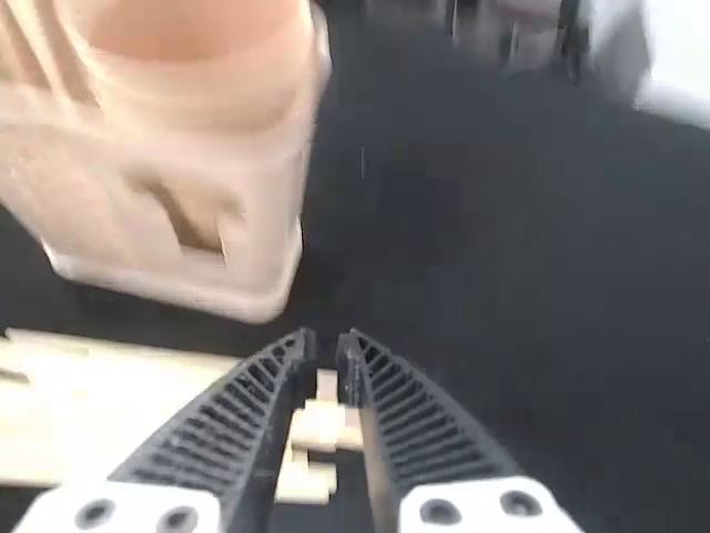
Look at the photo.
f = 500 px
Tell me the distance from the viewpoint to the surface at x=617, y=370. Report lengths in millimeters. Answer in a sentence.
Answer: In this image, the depth of the surface at x=617, y=370 is roughly 300 mm.
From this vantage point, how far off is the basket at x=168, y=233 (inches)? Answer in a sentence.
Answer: In camera coordinates, the basket at x=168, y=233 has a depth of 9.5 in.
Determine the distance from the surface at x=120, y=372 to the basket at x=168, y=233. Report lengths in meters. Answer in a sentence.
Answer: The distance from the surface at x=120, y=372 to the basket at x=168, y=233 is 0.080 m.
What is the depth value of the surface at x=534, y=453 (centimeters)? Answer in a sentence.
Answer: From the lens, the surface at x=534, y=453 is about 27.4 cm away.
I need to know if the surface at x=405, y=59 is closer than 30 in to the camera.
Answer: Yes.
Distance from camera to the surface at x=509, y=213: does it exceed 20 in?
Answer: No.
